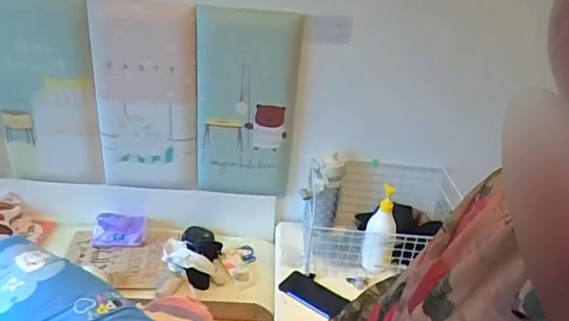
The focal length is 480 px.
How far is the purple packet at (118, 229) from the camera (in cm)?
129.6
